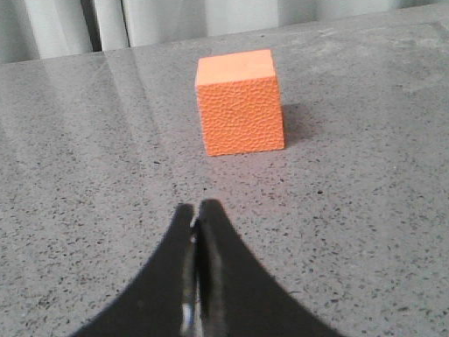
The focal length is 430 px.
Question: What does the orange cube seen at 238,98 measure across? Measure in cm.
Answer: 5.8 cm

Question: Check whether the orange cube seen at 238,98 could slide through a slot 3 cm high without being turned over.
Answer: nope

